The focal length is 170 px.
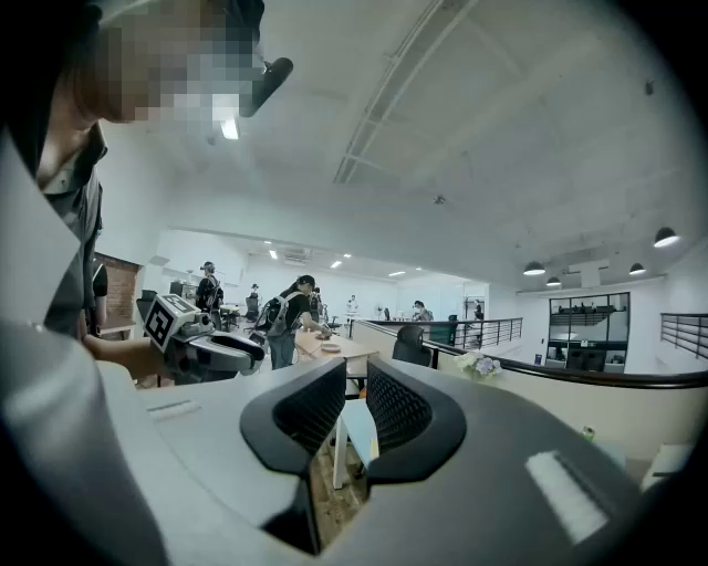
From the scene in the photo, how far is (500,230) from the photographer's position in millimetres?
3261

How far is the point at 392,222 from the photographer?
2.998 meters

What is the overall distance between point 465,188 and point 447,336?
3.178 meters

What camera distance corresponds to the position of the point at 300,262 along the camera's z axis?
18.282ft

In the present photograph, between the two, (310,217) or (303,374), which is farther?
(310,217)

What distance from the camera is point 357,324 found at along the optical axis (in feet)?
8.521

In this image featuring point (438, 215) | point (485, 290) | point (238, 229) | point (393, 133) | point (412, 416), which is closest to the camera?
point (412, 416)

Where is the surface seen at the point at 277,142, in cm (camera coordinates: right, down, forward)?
(-112.0, -191.1, 184.8)

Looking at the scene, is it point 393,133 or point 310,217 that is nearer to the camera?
point 393,133

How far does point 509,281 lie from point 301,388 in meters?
6.560

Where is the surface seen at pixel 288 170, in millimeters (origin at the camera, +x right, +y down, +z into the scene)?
(-1150, -1794, 2432)

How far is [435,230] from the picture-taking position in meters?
3.275

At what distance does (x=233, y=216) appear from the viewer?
2126 millimetres

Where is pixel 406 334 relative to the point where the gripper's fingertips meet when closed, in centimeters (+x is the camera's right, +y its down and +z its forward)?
(44.3, 45.0, 124.5)

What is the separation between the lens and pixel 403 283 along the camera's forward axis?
6.393m

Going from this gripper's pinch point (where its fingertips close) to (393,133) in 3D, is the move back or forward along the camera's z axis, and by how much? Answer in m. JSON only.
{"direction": "forward", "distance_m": 1.666}

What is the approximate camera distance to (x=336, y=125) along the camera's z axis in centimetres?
164.5

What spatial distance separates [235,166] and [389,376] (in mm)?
3415

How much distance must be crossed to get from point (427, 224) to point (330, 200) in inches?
79.55

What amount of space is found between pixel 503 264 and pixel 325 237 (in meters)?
5.160

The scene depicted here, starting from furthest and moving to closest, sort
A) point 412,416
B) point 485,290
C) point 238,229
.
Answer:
point 485,290
point 238,229
point 412,416

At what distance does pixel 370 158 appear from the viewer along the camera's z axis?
2.255 m

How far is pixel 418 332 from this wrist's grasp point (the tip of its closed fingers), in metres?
1.274

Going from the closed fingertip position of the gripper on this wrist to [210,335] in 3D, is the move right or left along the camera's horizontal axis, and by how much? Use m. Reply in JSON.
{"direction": "left", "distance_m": 0.235}

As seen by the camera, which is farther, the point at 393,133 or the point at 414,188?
the point at 414,188

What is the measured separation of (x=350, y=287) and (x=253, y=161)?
4.698m

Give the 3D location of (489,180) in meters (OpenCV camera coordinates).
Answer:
(2.297, -1.642, 2.158)
